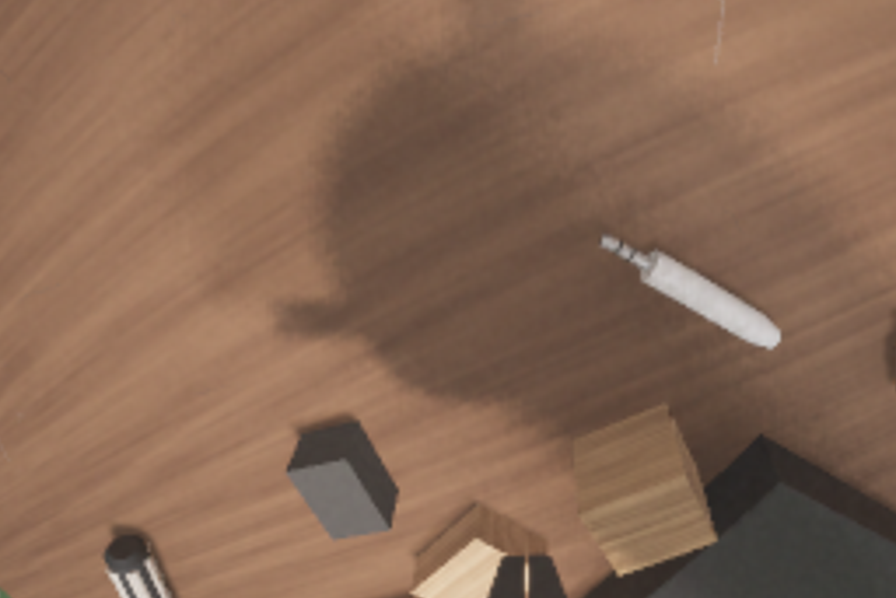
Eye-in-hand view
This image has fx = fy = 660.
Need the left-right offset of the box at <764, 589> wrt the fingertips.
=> Right 8.1 centimeters.
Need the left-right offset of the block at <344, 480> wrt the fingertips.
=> Left 5.0 centimeters.
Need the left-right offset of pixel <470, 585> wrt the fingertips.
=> Left 1.6 centimeters.
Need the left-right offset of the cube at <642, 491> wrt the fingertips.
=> Right 3.0 centimeters.
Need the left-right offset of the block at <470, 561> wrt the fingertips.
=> Left 1.5 centimeters.
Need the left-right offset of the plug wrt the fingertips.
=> Right 4.2 centimeters.
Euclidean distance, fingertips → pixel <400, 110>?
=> 10.3 centimeters.
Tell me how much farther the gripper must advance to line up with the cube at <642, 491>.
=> 3.0 centimeters.
